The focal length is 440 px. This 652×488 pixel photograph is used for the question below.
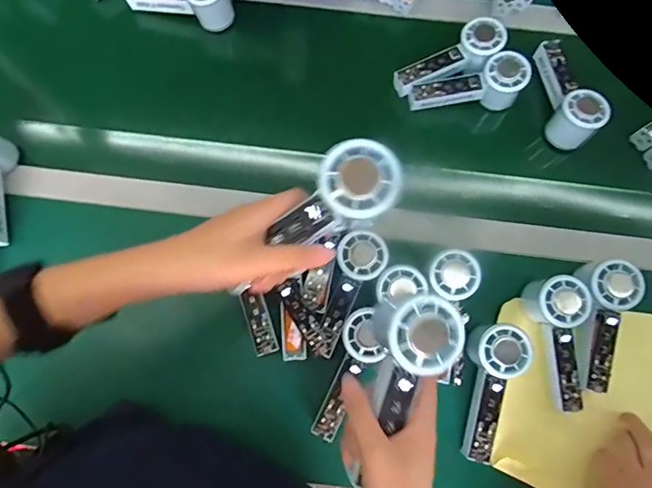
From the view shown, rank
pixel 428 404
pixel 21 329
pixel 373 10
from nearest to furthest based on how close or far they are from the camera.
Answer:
1. pixel 21 329
2. pixel 428 404
3. pixel 373 10

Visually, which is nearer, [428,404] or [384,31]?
[428,404]

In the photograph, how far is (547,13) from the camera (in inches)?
25.35

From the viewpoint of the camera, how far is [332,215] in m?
0.327

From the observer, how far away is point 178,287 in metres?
0.302

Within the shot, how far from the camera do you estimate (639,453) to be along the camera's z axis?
0.466 meters

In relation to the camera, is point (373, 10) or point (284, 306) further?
point (373, 10)

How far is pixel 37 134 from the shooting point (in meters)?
1.307

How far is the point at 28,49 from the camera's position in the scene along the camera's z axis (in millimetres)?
884

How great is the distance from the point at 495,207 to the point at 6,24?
95.4 centimetres

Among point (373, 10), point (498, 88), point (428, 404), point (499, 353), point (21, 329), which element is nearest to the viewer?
point (21, 329)

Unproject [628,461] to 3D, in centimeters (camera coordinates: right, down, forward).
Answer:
(32.2, 23.2, 47.0)

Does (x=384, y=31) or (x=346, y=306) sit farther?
(x=384, y=31)

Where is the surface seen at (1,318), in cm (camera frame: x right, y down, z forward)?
(-20.2, 4.6, 27.5)

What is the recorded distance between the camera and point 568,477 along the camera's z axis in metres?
0.486

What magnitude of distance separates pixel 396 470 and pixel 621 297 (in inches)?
13.87

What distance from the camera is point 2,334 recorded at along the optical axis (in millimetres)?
280

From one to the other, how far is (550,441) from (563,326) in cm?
13.6

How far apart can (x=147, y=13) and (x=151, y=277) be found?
21.09 inches

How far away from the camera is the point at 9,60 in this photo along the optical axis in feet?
2.958

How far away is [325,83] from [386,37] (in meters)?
0.127

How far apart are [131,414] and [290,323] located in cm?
19.3

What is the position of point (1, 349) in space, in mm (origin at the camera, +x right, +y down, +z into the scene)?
(-210, 68, 285)
